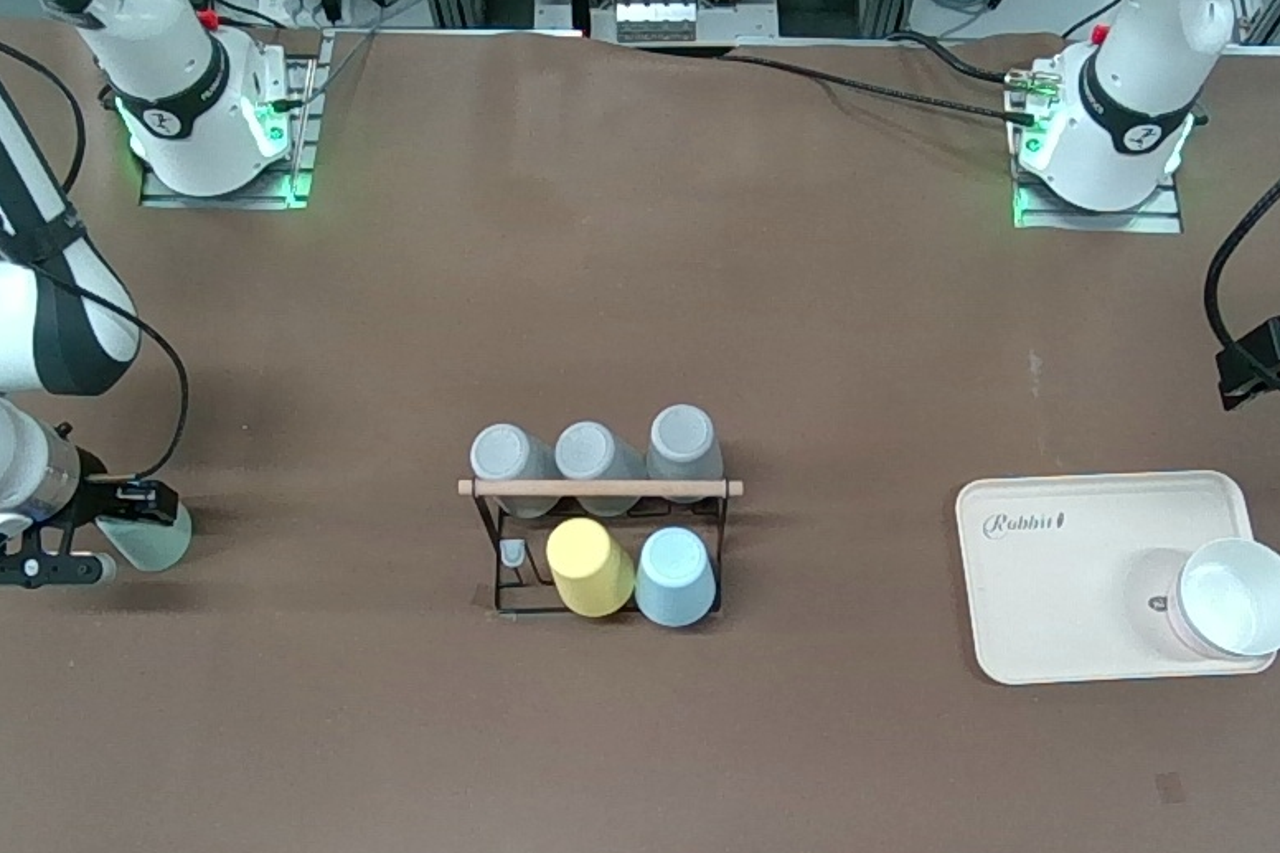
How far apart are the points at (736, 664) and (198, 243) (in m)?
0.794
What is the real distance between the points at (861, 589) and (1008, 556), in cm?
15.9
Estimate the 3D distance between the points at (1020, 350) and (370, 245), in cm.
75.3
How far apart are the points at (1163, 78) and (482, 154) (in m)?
0.745
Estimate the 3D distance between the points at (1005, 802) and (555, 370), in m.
0.654
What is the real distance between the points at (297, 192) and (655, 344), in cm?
47.1
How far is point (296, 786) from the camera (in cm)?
105.0
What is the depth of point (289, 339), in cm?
121.4
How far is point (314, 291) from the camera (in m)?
1.230
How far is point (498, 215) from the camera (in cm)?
126.2
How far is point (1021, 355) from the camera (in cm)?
120.0
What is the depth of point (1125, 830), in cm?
103.3
